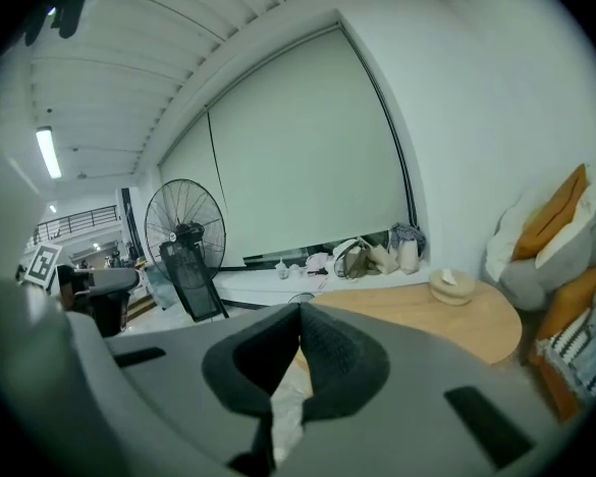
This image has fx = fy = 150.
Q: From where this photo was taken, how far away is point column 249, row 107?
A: Approximately 119.2 cm.
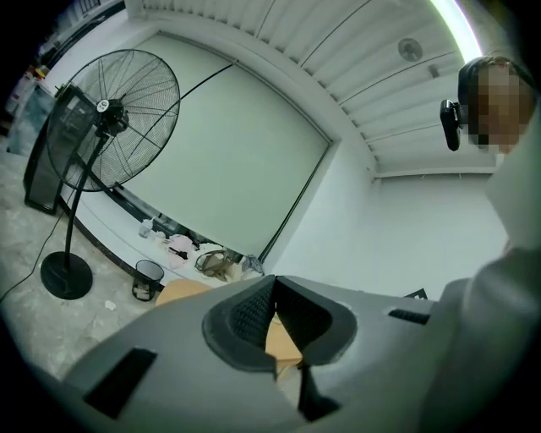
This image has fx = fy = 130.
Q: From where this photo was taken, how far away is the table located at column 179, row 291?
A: Approximately 54.1 cm.
